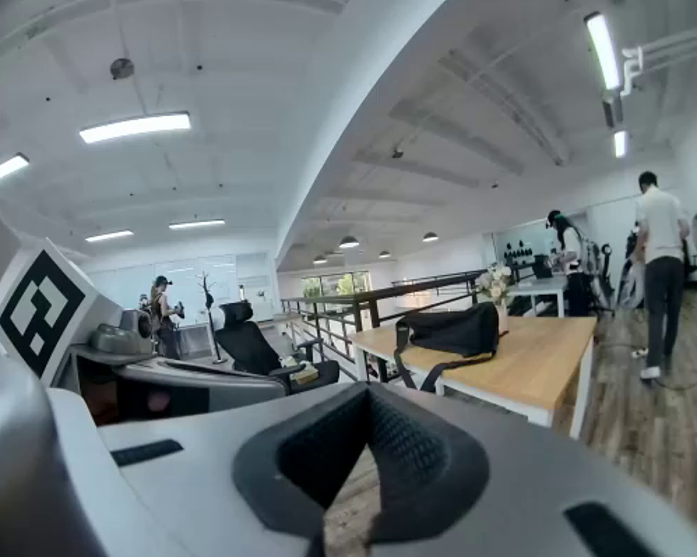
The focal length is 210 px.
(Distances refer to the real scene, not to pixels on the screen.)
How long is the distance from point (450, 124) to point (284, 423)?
170.31 inches

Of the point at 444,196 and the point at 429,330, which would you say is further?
the point at 444,196

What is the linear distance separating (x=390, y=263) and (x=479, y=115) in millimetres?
4877

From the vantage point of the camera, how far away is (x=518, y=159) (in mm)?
3766

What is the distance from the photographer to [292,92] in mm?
2186

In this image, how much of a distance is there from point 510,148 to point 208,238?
739.7cm

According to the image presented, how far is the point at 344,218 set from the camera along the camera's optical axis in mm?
6011

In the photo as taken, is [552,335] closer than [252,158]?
Yes

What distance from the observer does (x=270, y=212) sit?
5298 mm

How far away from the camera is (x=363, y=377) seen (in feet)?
4.333

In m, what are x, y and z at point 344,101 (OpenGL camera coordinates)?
(-0.052, 1.239, -1.221)

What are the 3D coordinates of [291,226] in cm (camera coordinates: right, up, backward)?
(-90.1, 80.6, -321.8)

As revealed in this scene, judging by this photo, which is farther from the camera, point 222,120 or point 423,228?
point 423,228

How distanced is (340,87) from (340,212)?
15.125 ft

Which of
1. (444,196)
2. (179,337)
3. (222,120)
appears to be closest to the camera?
(222,120)

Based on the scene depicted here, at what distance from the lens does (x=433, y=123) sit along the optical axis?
2.917 m

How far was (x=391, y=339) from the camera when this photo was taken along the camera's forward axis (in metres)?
1.143

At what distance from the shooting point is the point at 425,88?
7.174ft

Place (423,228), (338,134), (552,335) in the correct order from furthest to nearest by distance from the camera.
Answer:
(423,228), (338,134), (552,335)

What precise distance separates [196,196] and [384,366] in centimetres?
510.6

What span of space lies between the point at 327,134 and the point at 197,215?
4.956 m

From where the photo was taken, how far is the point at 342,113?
4.119 feet

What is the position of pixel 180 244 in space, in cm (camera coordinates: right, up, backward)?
(-415.1, 82.2, -449.8)
